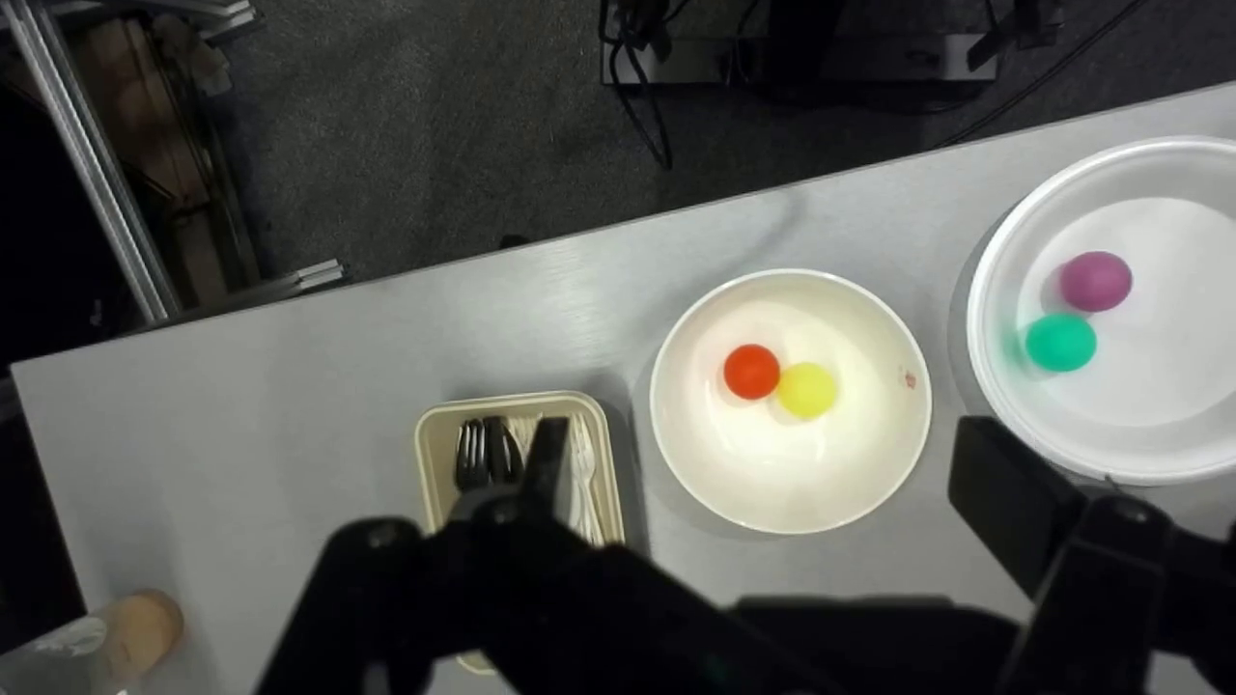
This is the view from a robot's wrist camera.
How much is the width of the yellow ball near [810, 391]?
Something like 4.0 cm.

How much is the width of the orange-red ball near [752, 371]?
Something like 3.9 cm.

So how far away from us is the round white plate in this picture?
I'd estimate 47.8 cm.

The green ball near [1061, 342] is how far from the purple-pink ball near [1096, 281]?
Looks like 4.3 cm.

